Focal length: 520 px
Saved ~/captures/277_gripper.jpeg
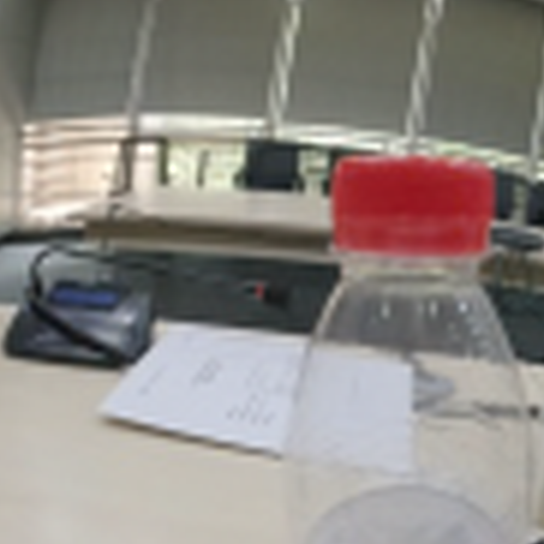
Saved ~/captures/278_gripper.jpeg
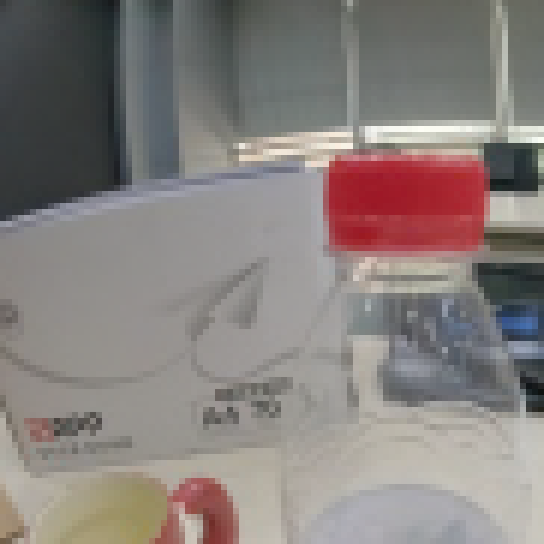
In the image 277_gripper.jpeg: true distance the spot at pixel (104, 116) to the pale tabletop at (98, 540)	517 cm
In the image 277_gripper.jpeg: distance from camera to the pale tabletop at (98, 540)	31 cm
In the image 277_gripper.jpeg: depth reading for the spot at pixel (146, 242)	176 cm
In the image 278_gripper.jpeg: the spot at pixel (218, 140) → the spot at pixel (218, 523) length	492 cm
